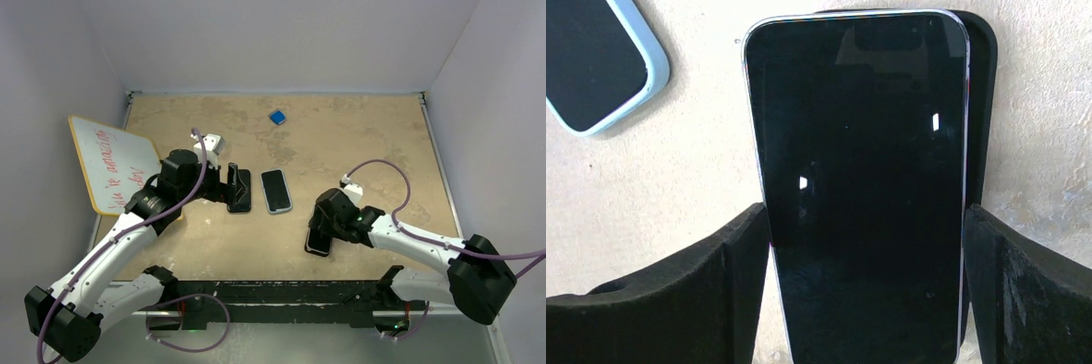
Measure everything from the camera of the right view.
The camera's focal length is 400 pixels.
Query: How far forward is the black phone case at (x=982, y=93), measured from the fingertips along where the gripper points?
Result: Approx. 1.2 in
Query: Which way should the end effector shift to line up with the black phone case at (x=982, y=93), left or right?
Result: Right
